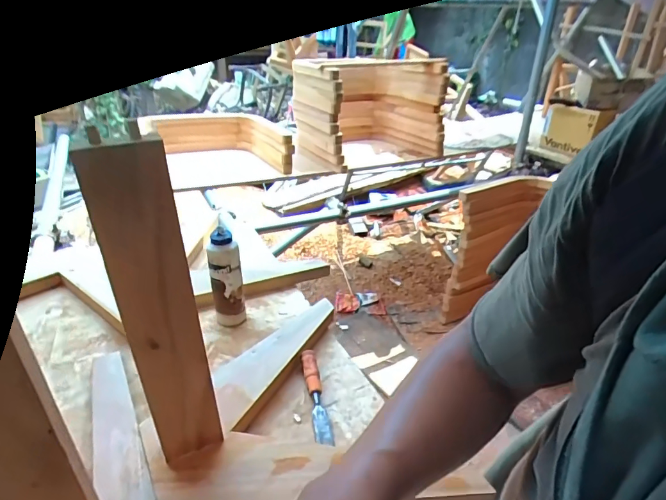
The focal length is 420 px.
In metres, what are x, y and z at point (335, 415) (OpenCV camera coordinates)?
(0.005, 0.261, 0.666)

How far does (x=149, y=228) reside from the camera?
40.3cm

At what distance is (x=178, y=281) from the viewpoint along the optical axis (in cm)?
45.0

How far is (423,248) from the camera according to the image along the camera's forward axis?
8.798ft

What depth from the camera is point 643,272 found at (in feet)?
0.683

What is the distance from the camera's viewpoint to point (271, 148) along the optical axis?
1597 mm

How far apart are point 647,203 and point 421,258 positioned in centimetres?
244.8

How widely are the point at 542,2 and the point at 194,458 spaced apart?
2033 mm

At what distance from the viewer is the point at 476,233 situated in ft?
6.242

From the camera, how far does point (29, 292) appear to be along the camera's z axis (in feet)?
2.759

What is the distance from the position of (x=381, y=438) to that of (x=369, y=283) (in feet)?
7.036

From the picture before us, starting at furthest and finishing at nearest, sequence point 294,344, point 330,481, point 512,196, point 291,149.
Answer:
point 512,196 → point 291,149 → point 294,344 → point 330,481

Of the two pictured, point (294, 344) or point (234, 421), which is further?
point (294, 344)

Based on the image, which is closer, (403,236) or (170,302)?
(170,302)

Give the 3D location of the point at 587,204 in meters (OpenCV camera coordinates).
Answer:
(0.141, -0.025, 0.233)

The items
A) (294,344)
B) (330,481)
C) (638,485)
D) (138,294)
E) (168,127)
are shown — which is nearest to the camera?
(638,485)

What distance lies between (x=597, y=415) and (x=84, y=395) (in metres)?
0.723

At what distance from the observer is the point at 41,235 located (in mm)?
1077

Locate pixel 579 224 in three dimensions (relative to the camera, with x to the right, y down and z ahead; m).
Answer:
(0.140, -0.014, 0.239)

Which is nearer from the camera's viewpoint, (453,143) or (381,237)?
(453,143)

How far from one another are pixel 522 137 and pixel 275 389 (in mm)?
1793

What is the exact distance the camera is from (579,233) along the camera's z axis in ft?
0.788

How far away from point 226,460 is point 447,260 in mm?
2247
